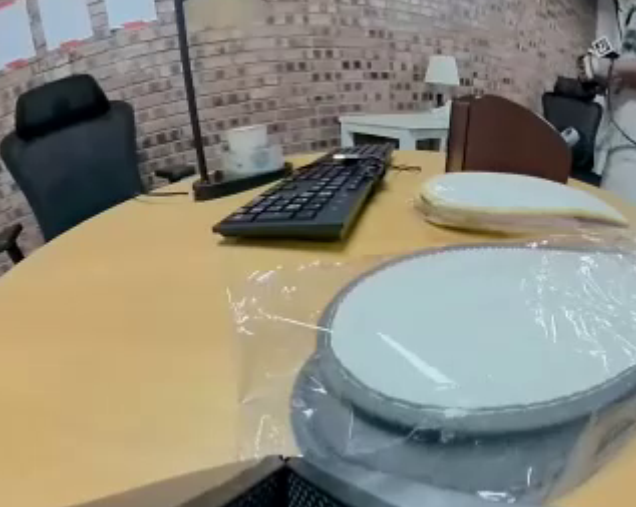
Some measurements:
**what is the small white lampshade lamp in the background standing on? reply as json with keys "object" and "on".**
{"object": "lamp", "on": "white side table"}

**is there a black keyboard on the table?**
yes, there is

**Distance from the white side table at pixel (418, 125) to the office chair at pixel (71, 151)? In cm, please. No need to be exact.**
Around 141 centimetres.

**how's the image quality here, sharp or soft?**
it's a bit soft and low-res, with fine details looking smeared.

